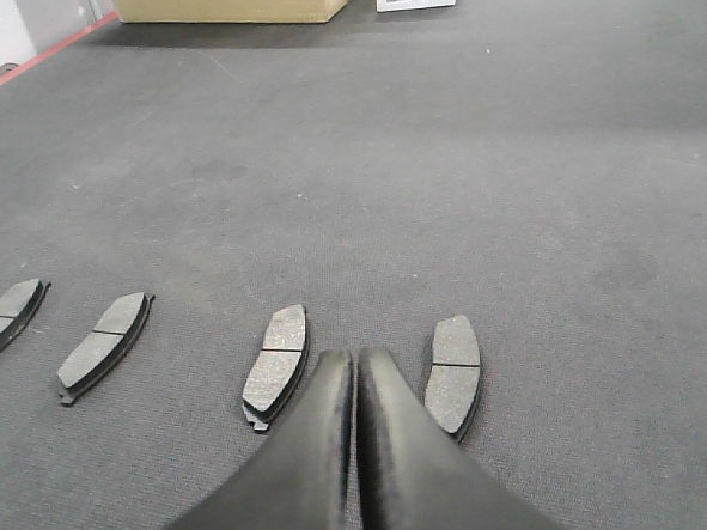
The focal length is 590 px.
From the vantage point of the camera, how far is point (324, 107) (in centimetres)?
77.7

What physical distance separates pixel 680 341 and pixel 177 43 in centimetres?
94.4

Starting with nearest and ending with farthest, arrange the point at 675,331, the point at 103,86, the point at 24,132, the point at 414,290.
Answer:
1. the point at 675,331
2. the point at 414,290
3. the point at 24,132
4. the point at 103,86

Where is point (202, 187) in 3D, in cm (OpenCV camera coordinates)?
(-16.8, -8.7, 65.6)

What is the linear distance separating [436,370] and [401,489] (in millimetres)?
346

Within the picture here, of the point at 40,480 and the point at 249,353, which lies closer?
the point at 40,480

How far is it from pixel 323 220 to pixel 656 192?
12.38 inches

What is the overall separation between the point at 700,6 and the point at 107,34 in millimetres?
1039

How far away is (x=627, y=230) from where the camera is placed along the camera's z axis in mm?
519

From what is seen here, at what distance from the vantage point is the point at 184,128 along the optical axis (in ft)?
2.550

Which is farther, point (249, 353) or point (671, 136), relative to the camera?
point (671, 136)

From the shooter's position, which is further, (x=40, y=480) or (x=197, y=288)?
(x=197, y=288)

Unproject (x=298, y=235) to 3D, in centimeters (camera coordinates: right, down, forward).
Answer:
(-5.3, -2.9, 56.8)

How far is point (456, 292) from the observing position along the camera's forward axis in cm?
48.4

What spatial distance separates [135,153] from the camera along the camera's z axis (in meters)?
0.740

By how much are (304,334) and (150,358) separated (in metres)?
0.125

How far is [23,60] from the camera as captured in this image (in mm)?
1100

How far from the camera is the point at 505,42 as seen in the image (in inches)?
34.64

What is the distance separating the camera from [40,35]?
113.1 centimetres

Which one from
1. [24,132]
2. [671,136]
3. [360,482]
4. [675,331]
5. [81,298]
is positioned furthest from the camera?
[24,132]

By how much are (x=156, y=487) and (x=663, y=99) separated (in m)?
0.662

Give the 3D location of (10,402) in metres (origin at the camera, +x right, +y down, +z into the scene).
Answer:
(-0.258, 0.103, 0.453)

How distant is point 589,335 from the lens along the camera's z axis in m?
0.434
